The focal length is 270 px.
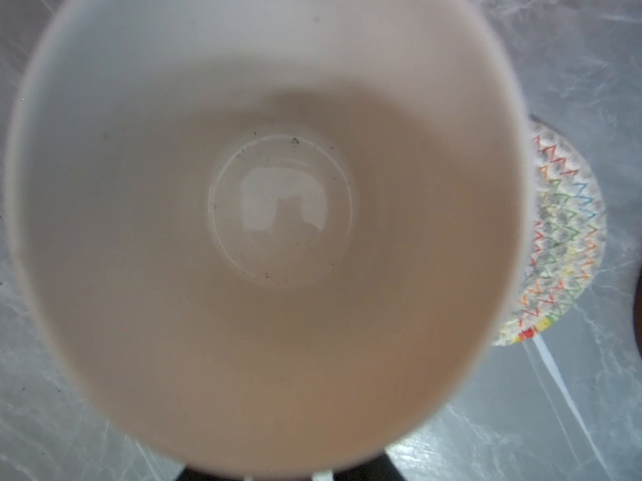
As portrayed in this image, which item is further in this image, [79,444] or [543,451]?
[543,451]

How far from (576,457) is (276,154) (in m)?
0.221

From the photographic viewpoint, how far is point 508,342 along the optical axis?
148 millimetres

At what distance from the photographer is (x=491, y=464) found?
0.162 meters

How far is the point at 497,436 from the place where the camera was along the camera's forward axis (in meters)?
0.160

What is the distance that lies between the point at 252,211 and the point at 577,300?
0.173 metres

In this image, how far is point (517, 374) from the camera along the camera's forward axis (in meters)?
0.158

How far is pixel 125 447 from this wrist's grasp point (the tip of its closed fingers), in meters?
0.120

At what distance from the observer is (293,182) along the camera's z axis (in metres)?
0.127

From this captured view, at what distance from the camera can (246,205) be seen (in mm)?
124

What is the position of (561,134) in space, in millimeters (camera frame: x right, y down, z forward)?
(117, -49, 147)

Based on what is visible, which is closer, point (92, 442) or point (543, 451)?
point (92, 442)

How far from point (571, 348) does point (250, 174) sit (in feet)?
0.612

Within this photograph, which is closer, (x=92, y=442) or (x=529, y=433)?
(x=92, y=442)

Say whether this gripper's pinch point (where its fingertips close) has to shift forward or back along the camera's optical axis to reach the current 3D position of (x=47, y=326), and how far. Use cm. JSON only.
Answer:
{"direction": "back", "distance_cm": 5.4}

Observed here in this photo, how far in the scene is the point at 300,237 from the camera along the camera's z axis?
13.0 cm

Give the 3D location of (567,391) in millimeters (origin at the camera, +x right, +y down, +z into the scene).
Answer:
(130, 75, 162)

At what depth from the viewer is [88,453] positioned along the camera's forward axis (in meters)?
0.136

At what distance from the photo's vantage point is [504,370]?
15.7 centimetres

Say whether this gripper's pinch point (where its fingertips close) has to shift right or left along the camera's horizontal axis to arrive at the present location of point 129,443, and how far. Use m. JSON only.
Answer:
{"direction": "left", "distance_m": 0.093}

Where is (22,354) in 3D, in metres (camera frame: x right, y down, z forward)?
(-0.159, 0.057, 0.126)

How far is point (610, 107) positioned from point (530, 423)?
15.6 centimetres

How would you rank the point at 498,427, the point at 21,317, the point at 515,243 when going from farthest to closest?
the point at 498,427 > the point at 21,317 > the point at 515,243

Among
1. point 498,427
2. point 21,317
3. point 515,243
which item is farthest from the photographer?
point 498,427

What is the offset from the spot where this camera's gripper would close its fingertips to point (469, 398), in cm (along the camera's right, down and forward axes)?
(9.0, 3.0, 6.2)

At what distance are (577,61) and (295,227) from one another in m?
0.156

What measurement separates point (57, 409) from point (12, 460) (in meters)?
0.040
